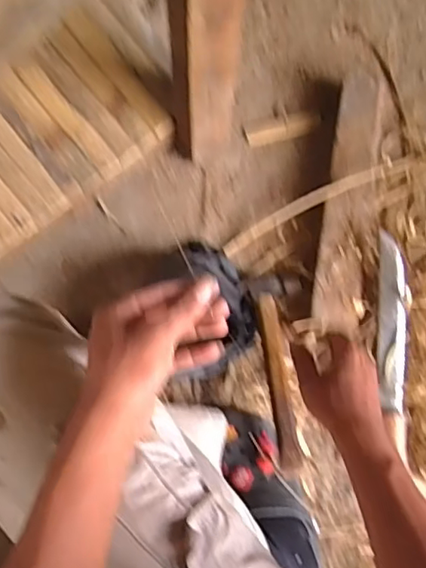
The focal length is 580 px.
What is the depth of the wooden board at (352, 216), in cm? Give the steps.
Endpoints: (367, 72), (333, 329)
True size ≈ 32.6 cm
Apparent size = sqrt((367 - 333)^2 + (329 - 72)^2) = 259 px
Distance from the camera = focal length * true size / apparent size = 580 * 32.6 / 259 = 73.0 cm
